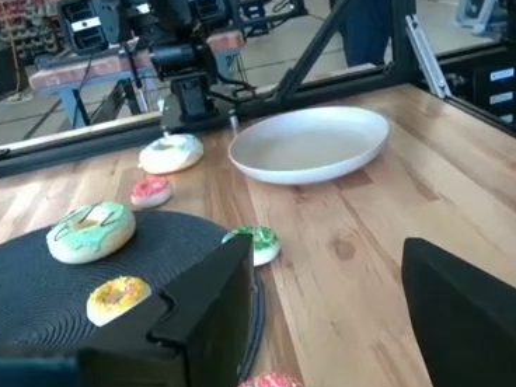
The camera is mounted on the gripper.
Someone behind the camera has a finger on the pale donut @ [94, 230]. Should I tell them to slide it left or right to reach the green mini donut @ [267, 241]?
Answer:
Right.
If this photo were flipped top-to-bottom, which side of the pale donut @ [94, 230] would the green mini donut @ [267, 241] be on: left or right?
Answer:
Right.
